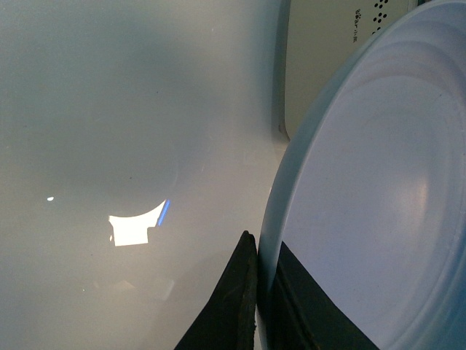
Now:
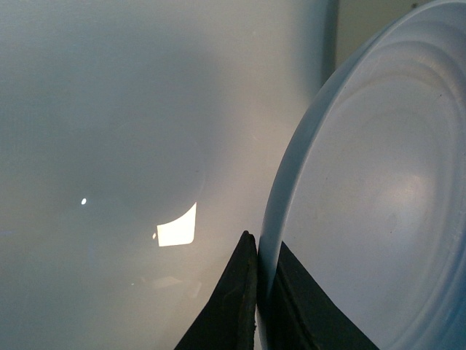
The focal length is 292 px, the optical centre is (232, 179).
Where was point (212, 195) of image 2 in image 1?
[116, 202]
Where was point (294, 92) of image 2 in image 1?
[216, 90]
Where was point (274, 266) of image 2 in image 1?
on the gripper
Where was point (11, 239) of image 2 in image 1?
out of view
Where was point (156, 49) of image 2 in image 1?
[37, 38]
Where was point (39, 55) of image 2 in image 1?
out of view
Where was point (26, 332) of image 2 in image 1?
out of view
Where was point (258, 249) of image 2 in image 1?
on the gripper
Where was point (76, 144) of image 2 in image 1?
out of view
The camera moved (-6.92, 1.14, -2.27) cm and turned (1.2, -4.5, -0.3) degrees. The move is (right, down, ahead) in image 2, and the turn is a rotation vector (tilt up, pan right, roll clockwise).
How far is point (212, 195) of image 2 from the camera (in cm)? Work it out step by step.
Match in image 1: (116, 202)
Lens distortion: small
With the camera's turn undone = (116, 202) rotated by (-1.2, 4.5, 0.3) degrees = (141, 207)
Shift in x = 141 - 212 = -71 px
Pixels from centre = 141 - 232 = -91 px
Depth = (focal length * move right - pixels from centre * move ahead) / shift = (292 * (-6.92) - (-91) * (-2.27)) / (-71) = (-2020.64 - 206.57) / (-71) = -2227.21 / (-71) = 31.4 cm
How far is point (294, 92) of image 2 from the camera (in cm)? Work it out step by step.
Match in image 1: (216, 90)
Lens distortion: small
With the camera's turn undone = (216, 90) rotated by (-1.2, 4.5, 0.3) degrees = (239, 97)
Shift in x = 239 - 294 = -55 px
Pixels from centre = 239 - 232 = 7 px
Depth = (focal length * move right - pixels from centre * move ahead) / shift = (292 * (-6.92) - 7 * (-2.27)) / (-55) = (-2020.64 - (-15.89)) / (-55) = -2004.75 / (-55) = 36.5 cm
